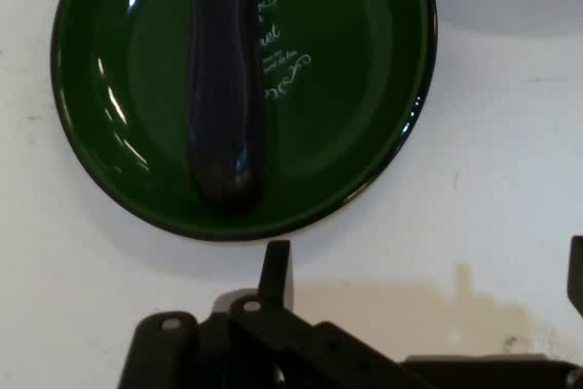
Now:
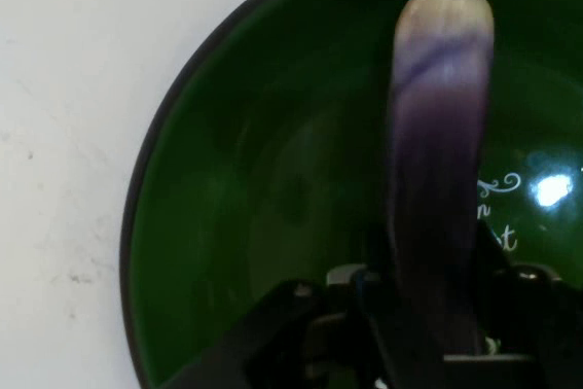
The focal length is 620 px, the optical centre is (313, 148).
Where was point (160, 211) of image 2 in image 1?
[72, 46]
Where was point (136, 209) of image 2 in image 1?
[56, 43]
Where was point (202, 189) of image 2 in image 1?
[97, 36]
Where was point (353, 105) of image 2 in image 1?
out of view
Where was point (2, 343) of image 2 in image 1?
out of view
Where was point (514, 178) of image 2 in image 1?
out of view
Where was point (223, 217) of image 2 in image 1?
[112, 53]
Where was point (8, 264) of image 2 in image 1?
out of view
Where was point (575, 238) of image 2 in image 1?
[309, 21]
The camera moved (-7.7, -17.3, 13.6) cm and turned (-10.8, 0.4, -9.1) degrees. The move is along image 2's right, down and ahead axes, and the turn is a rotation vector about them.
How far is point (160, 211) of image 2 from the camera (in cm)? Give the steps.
Match in image 1: (72, 46)
Lens distortion: small
Without the rotation = (72, 46) rotated by (10.8, -0.4, 9.1) degrees = (83, -120)
Parallax in y = -120 - 211 = -331 px
Pixels from centre = -120 - 148 = -268 px
Depth = (focal length * move down - pixels from centre * move ahead) / parallax = (620 * (-17.3) - (-268) * 13.6) / (-331) = (-10726 - (-3644.8)) / (-331) = -7081.2 / (-331) = 21.4 cm
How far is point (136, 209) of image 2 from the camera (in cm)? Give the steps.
Match in image 1: (56, 43)
Lens distortion: small
Without the rotation = (56, 43) rotated by (10.8, -0.4, 9.1) degrees = (66, -126)
Parallax in y = -126 - 209 = -335 px
Pixels from centre = -126 - 148 = -274 px
Depth = (focal length * move down - pixels from centre * move ahead) / parallax = (620 * (-17.3) - (-274) * 13.6) / (-335) = (-10726 - (-3726.4)) / (-335) = -6999.6 / (-335) = 20.9 cm
